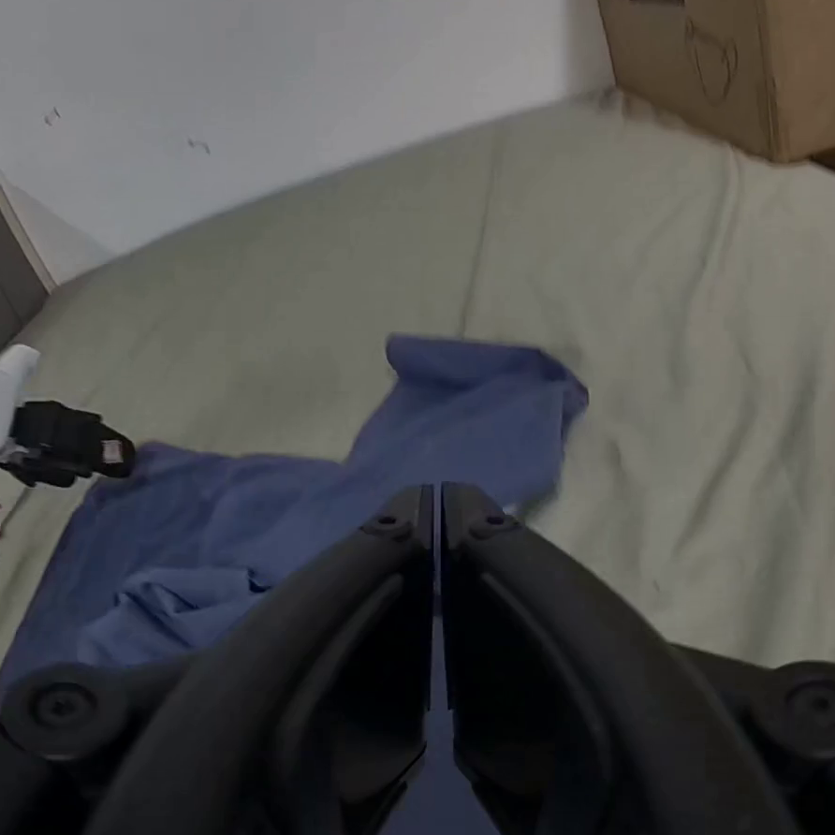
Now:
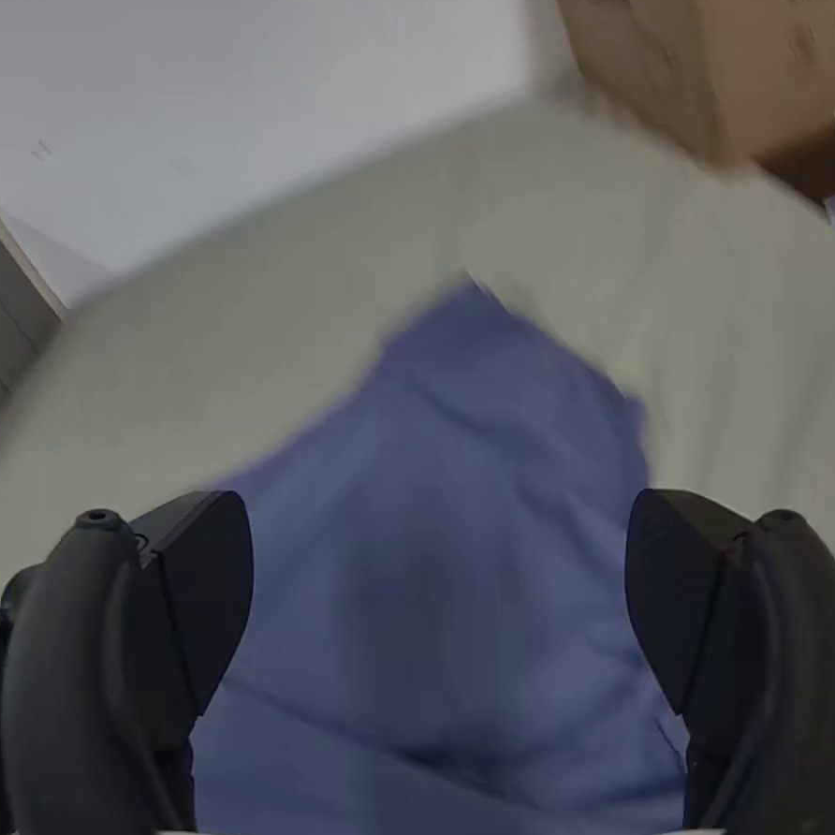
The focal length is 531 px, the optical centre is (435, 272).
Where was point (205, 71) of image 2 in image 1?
[237, 49]
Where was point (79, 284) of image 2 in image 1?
[72, 259]
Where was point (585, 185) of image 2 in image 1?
[636, 176]
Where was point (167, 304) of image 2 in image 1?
[168, 281]
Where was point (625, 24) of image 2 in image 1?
[677, 25]
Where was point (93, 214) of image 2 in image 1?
[99, 189]
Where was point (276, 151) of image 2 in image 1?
[300, 140]
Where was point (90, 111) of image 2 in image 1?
[111, 79]
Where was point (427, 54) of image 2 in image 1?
[466, 55]
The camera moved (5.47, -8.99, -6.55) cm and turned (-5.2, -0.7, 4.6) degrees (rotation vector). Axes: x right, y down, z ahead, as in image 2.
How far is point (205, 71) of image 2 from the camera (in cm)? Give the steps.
Match in image 1: (237, 49)
Lens distortion: too large to triangulate
Estimated depth ≈ 104.5 cm
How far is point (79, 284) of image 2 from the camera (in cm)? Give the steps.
Match in image 1: (72, 259)
Lens distortion: too large to triangulate
Estimated depth ≈ 128.0 cm
